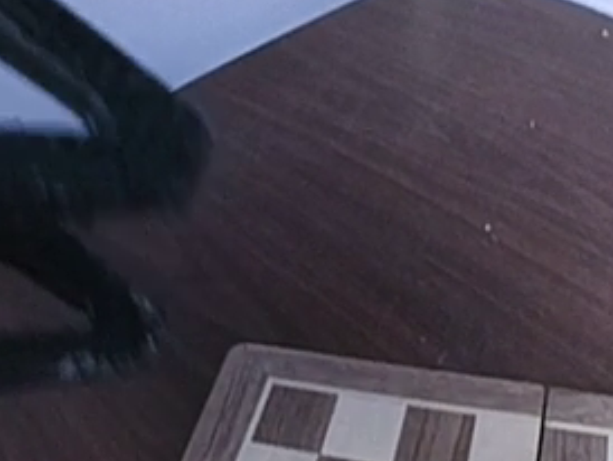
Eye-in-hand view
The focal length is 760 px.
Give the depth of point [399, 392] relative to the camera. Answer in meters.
0.318 meters from the camera.

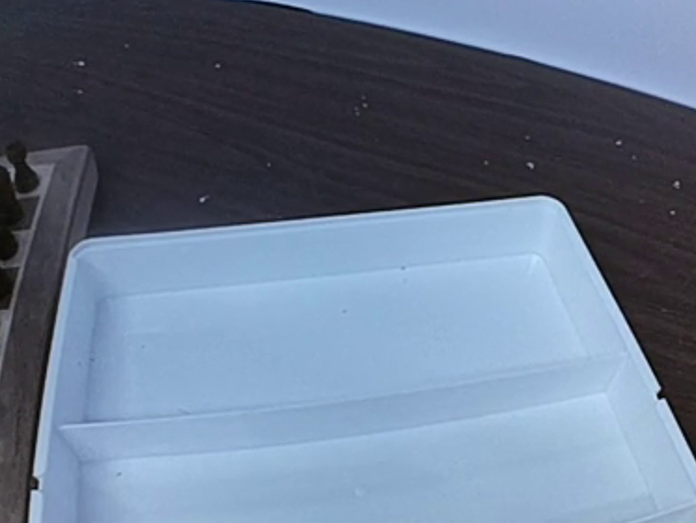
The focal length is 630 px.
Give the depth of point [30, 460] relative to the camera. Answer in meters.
0.251 meters from the camera.

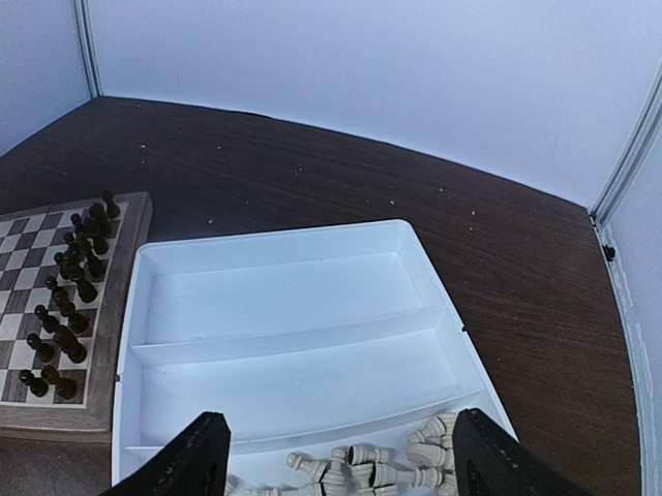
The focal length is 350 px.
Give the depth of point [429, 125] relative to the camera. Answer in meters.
0.551 meters from the camera.

